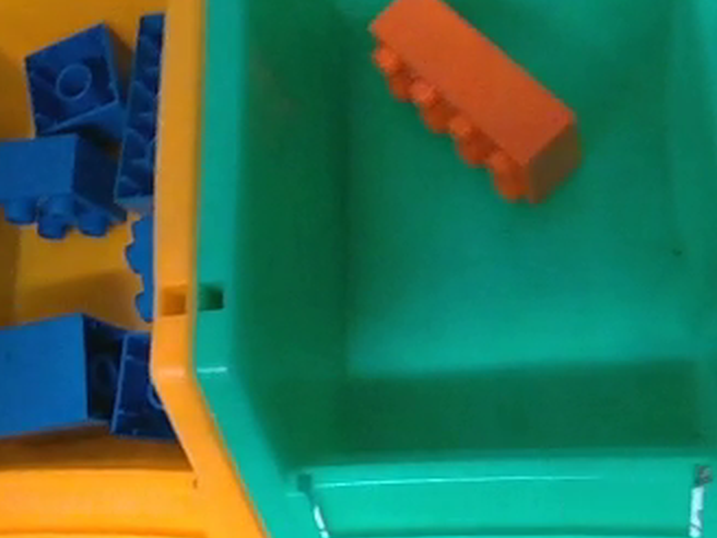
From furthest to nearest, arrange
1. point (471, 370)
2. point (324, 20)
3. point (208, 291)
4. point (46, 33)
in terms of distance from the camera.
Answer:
point (46, 33)
point (324, 20)
point (471, 370)
point (208, 291)

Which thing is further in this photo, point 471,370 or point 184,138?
point 471,370

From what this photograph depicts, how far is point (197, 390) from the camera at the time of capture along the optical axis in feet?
0.62

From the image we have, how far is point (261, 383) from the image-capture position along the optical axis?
19.4 cm

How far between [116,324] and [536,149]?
0.15m

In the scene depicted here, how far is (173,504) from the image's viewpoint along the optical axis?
22.1 centimetres

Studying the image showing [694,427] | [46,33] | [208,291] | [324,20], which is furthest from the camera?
[46,33]

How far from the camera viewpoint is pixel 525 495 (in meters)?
0.19

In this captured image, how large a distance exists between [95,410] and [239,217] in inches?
3.48

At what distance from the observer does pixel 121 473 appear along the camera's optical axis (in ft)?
0.73

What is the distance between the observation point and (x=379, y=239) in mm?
263

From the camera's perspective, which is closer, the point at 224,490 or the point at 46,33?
the point at 224,490

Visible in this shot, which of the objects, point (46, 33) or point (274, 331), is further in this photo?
point (46, 33)

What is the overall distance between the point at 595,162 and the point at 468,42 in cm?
5.1

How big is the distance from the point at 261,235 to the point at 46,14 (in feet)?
0.44

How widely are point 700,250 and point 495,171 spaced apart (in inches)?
2.45

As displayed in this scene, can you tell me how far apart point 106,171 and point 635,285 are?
170 mm

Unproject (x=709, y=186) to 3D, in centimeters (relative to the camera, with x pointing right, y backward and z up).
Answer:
(7.4, -18.0, 1.7)

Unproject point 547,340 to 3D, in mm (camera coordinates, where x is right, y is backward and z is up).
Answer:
(54, -240, -20)

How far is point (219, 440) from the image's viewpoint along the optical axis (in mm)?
197

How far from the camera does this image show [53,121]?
289 mm

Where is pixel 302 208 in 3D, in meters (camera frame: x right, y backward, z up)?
(-0.015, -0.231, 0.016)

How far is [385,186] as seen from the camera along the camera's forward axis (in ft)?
0.88
